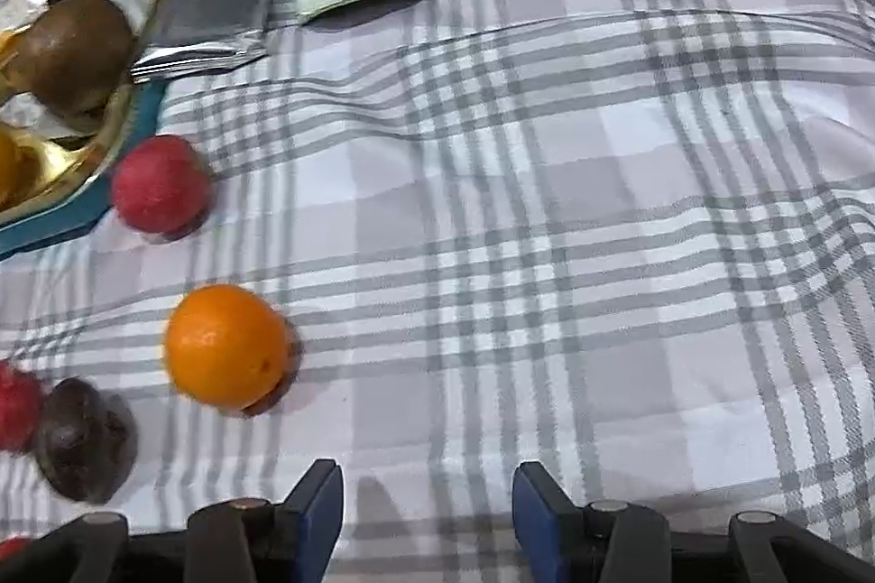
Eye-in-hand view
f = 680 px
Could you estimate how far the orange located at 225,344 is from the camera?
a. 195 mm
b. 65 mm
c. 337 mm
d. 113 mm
a.
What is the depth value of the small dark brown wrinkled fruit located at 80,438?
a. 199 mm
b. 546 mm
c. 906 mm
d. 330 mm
a.
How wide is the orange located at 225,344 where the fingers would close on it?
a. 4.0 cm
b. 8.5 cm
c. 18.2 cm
a.
